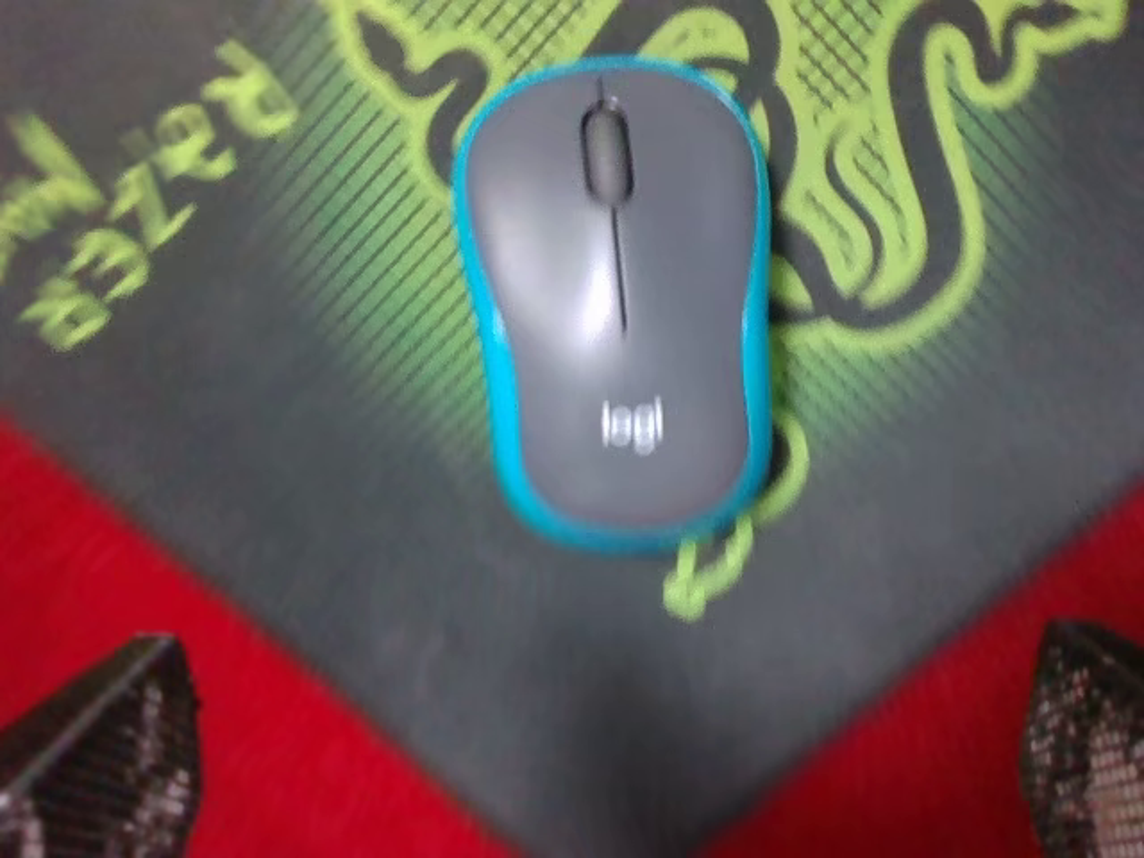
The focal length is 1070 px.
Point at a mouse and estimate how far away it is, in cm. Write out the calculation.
Pixel: (614, 192)
Endpoints: (610, 57), (614, 549)
Apparent size = √((614 − 610)² + (549 − 57)²) = 492 px
Physical size ≈ 9.2 cm
Depth = focal length × physical size ÷ apparent size = 1070 × 9.2 ÷ 492 = 20.0 cm
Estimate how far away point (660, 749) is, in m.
0.254
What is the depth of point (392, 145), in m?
0.219
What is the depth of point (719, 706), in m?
0.252
